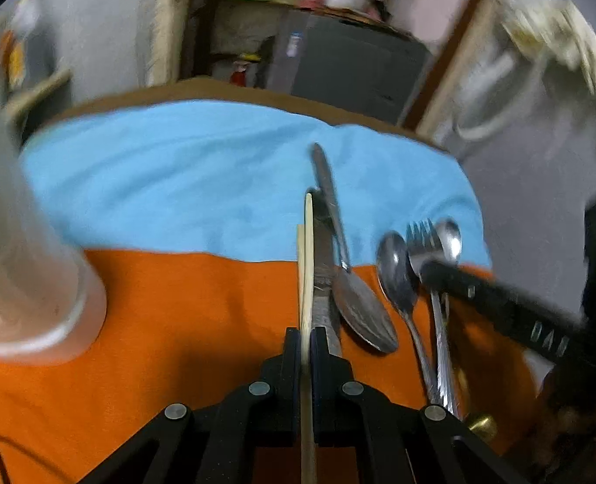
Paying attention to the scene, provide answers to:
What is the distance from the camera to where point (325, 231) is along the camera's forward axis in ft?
0.545

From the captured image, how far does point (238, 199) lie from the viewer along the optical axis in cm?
16.6

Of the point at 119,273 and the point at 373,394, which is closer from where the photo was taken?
the point at 373,394

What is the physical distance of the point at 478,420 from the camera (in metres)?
0.111

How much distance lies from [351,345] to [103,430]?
0.130m

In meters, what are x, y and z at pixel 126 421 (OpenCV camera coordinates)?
(-0.073, 0.072, 0.076)

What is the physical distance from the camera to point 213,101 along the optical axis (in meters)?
0.202

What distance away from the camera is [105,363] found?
3.49 inches

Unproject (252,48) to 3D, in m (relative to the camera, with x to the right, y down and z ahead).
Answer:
(-0.288, -1.229, 1.348)

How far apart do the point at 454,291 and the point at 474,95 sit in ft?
2.317

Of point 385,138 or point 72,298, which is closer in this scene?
point 72,298

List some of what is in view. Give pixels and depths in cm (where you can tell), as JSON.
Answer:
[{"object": "wooden chopstick", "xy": [308, 252], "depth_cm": 15.0}, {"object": "smaller spoon", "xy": [394, 263], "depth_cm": 16.5}, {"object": "large spoon", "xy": [364, 311], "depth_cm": 14.0}, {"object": "tall translucent white cup", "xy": [8, 252]}, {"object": "fork", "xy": [423, 239], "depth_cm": 17.8}]

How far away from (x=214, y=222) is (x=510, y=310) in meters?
0.164

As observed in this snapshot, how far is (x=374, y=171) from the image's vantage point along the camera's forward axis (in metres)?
0.218

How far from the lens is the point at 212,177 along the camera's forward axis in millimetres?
168

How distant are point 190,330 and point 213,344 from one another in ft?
0.042

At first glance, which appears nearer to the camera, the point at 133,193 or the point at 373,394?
the point at 373,394

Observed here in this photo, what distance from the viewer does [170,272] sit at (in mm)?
127
